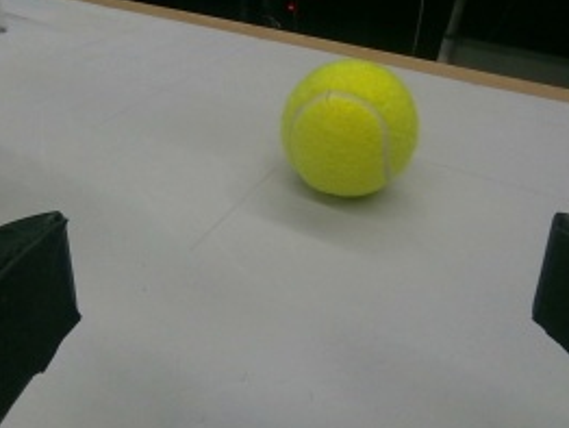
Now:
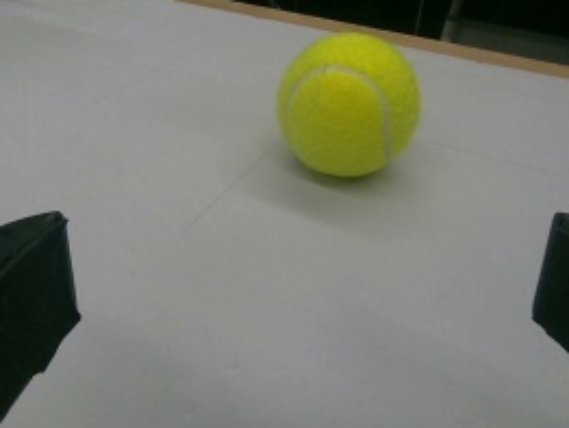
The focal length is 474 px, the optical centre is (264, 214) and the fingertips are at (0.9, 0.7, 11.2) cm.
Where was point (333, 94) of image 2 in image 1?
[336, 119]
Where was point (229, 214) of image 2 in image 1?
[235, 231]
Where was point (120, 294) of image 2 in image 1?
[129, 308]
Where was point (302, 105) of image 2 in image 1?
[307, 129]
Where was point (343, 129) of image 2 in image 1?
[345, 151]
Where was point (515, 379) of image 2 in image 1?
[510, 393]
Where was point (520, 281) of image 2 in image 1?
[515, 298]
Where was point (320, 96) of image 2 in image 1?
[323, 121]
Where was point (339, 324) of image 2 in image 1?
[342, 340]
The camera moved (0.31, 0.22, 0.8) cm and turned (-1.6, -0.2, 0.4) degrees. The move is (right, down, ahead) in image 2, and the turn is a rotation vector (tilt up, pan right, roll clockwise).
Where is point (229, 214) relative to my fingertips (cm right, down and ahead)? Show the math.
Same point in image 1: (235, 231)
Lens distortion: small
Without the rotation = (235, 231) rotated by (1.6, 0.2, -0.4) degrees = (237, 218)
Disparity in x = 237 - 229 = 8 px, too small to triangulate
Depth ≈ 21.2 cm
Right of the camera = (x - centre x) × depth / focal length = (229 - 264) × 21.2 / 474 = -1.6 cm
Down from the camera = (y - centre y) × depth / focal length = (214 - 214) × 21.2 / 474 = 0.0 cm
From the fingertips = (right, down, depth) - fingertips = (-1.6, 0.0, 21.2) - (0.9, 0.7, 11.2) = (-2.5, -0.7, 10.0) cm
Would the fingertips close on that exact spot? no
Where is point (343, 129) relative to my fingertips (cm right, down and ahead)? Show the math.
Same point in image 1: (345, 151)
Lens distortion: small
Without the rotation = (345, 151) rotated by (1.6, 0.2, -0.4) degrees = (347, 137)
Disparity in y = 137 - 129 = 8 px, too small to triangulate
Depth ≈ 20.1 cm
Right of the camera = (x - centre x) × depth / focal length = (343 - 264) × 20.1 / 474 = 3.4 cm
Down from the camera = (y - centre y) × depth / focal length = (129 - 214) × 20.1 / 474 = -3.6 cm
From the fingertips = (right, down, depth) - fingertips = (3.4, -3.6, 20.1) - (0.9, 0.7, 11.2) = (2.5, -4.3, 8.9) cm
Would the fingertips close on that exact spot? no
